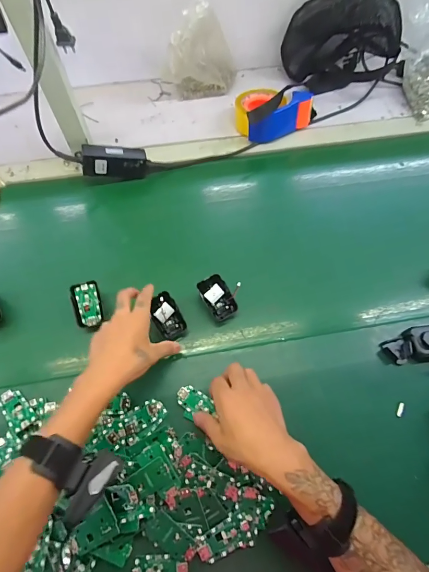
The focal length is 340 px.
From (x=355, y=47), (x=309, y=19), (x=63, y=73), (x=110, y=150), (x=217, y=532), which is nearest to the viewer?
(x=217, y=532)

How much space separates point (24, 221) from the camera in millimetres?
647

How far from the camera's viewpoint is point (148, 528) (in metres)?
0.41

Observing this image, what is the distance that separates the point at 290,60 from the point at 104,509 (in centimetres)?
93.0

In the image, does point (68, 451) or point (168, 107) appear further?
point (168, 107)

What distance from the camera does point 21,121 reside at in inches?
29.36

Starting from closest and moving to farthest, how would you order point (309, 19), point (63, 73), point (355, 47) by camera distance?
point (63, 73) → point (309, 19) → point (355, 47)

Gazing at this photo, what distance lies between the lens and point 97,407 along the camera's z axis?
361 mm

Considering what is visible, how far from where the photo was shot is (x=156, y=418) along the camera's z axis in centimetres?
46.3

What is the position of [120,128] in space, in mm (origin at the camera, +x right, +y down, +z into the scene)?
(-204, -343, 732)

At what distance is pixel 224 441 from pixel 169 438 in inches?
3.45

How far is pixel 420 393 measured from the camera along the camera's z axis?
1.602 ft

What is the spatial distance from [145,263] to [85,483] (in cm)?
77.7

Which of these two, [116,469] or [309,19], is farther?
[309,19]

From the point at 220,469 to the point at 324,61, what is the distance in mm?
926

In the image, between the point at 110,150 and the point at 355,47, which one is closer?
the point at 110,150

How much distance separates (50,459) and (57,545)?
169 millimetres

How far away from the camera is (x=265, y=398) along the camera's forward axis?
1.366 ft

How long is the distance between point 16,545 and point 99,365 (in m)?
0.17

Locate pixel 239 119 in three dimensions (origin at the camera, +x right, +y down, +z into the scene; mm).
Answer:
(52, -348, 706)

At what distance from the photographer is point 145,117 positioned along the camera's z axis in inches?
29.62

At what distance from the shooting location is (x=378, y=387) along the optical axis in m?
0.51

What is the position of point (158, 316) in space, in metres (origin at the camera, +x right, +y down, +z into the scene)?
(-0.087, 0.047, 0.523)
